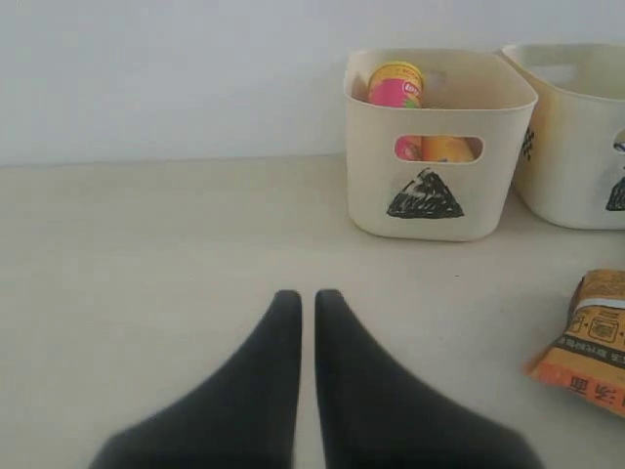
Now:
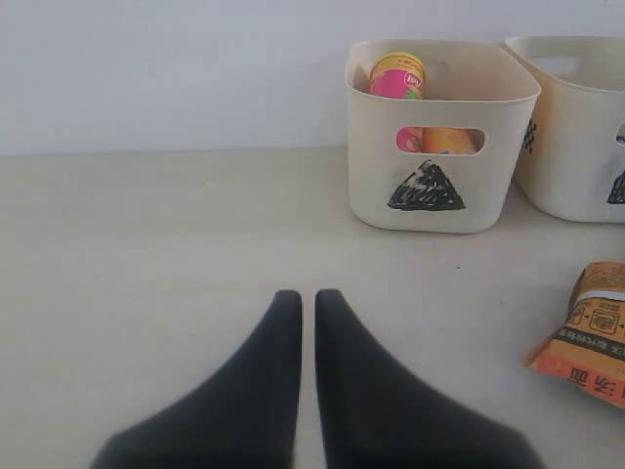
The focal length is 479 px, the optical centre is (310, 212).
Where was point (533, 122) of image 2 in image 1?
[531, 130]
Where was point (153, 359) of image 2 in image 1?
[153, 368]
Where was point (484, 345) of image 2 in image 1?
[484, 353]
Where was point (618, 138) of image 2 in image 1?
[616, 145]
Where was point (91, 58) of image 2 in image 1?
[91, 68]
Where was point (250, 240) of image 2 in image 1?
[250, 249]
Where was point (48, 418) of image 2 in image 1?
[47, 429]
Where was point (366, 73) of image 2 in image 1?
[365, 82]
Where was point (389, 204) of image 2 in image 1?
[388, 212]
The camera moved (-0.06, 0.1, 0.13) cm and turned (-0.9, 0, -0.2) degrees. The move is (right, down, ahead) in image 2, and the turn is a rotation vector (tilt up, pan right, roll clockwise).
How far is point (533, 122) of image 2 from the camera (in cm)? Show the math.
Same point in image 1: (531, 130)
Lens distortion: small
Corrected for the turn = (531, 130) rotated by (0.9, 0, 0.2) degrees = (532, 123)
Parallax in x = 532 - 533 = -1 px, too small to triangulate
Depth by eye: about 51.8 cm
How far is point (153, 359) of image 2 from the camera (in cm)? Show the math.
Same point in image 1: (153, 368)
Lens distortion: small
Corrected for the turn = (153, 368) rotated by (0.9, 0, 0.2) degrees = (153, 359)
Parallax in x = 153 - 153 = 0 px, too small to triangulate
Depth by eye: about 36.5 cm
